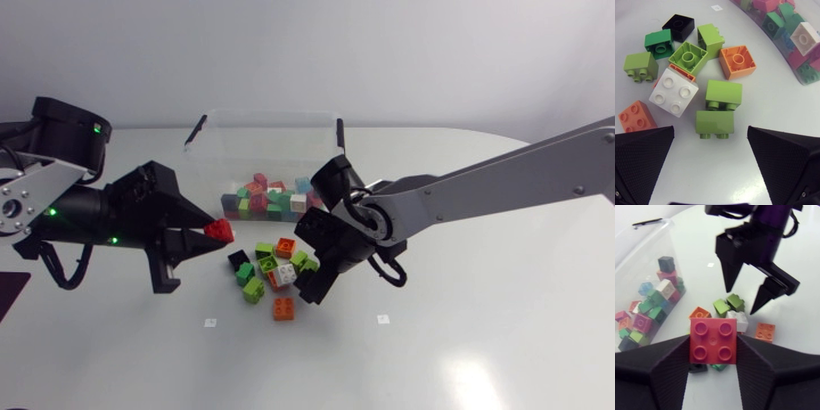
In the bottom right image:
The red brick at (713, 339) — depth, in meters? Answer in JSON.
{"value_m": 0.104}
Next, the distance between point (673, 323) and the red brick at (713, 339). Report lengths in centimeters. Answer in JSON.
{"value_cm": 24.0}
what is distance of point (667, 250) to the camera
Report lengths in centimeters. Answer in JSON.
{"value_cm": 26.4}
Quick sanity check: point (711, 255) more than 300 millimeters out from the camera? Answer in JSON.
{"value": true}
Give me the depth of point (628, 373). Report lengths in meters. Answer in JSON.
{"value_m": 0.039}
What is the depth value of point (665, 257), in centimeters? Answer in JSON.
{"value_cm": 26.7}
